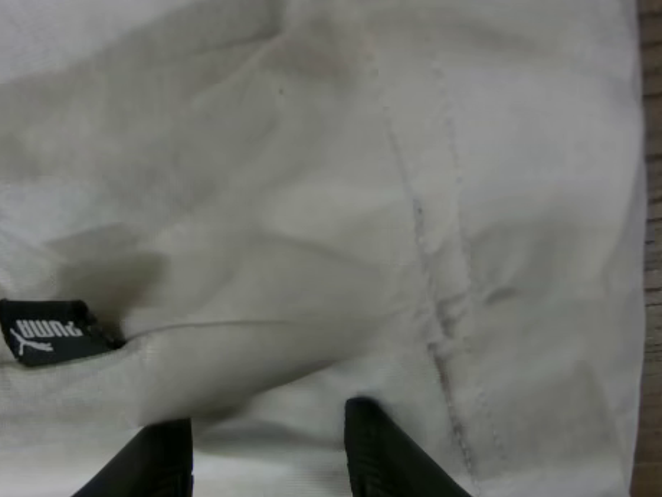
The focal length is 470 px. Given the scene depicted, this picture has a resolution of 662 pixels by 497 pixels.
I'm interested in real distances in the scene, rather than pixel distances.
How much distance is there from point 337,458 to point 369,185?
59 millimetres

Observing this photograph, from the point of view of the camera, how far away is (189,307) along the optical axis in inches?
3.20

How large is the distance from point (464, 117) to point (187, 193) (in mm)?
44

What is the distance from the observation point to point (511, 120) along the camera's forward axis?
0.07m

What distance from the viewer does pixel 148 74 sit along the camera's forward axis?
0.07 metres

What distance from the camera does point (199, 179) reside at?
2.86 inches

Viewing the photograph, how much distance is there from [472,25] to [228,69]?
0.04 m

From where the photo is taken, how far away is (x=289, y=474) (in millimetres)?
99

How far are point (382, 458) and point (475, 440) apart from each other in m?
0.03

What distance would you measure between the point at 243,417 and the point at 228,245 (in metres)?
0.04

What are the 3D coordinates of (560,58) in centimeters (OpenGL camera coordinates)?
(3.1, 2.6, -6.8)

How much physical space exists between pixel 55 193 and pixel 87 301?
21mm

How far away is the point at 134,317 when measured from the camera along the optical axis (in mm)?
83

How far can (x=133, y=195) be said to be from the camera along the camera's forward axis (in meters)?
0.07

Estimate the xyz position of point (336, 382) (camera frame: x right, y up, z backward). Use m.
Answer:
(0.001, -0.026, -0.091)

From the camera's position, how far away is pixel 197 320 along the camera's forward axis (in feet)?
0.27

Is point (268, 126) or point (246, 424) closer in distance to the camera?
point (268, 126)

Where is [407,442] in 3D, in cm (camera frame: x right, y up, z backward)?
(1.2, -3.0, -7.4)

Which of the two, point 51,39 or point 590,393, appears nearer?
point 51,39

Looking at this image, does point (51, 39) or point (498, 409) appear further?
point (498, 409)

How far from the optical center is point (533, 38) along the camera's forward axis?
66 mm
